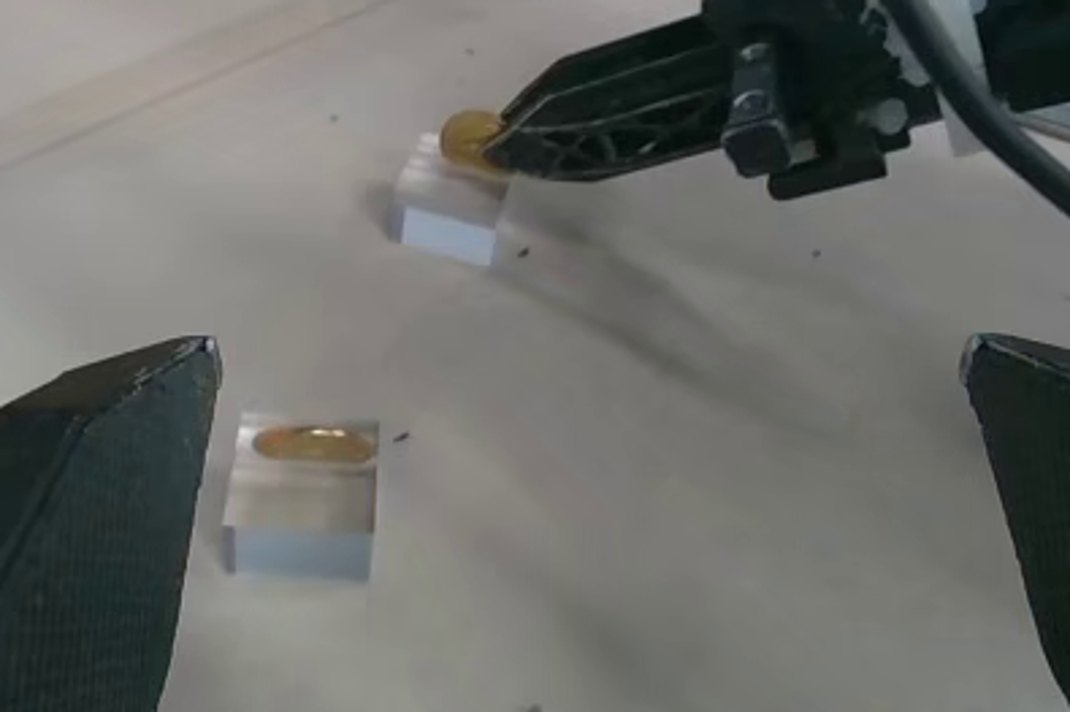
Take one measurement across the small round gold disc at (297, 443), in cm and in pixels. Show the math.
Real span ≈ 2.4 cm
Opposite edges: (253, 443), (372, 443)
Span in the image = 372 - 253 = 119 px
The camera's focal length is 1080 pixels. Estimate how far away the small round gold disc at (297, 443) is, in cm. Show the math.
Depth = focal length · real span / span in the image = 1080 · 2.4 / 119 = 21.8 cm
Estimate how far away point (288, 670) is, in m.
0.20
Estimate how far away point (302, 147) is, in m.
0.31
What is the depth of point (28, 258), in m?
0.26
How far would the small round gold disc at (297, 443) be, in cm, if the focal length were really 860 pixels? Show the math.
Depth = focal length · real span / span in the image = 860 · 2.4 / 119 = 17.3 cm
